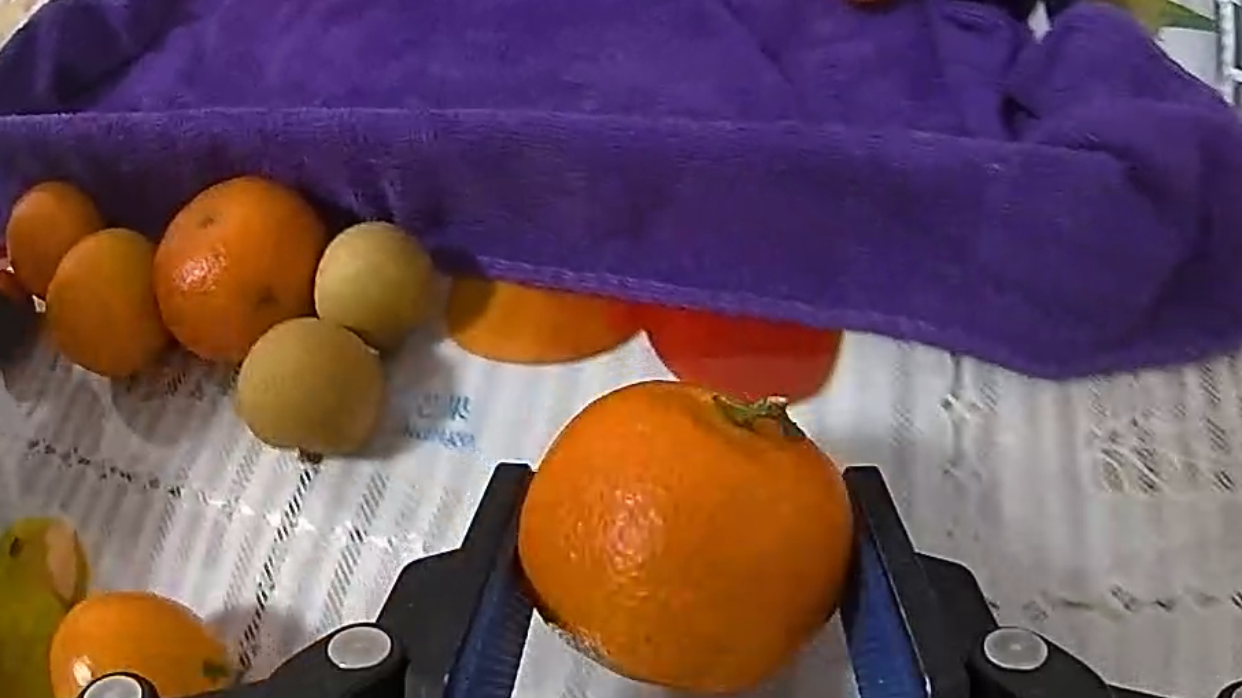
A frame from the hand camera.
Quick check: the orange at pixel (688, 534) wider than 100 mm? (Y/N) N.
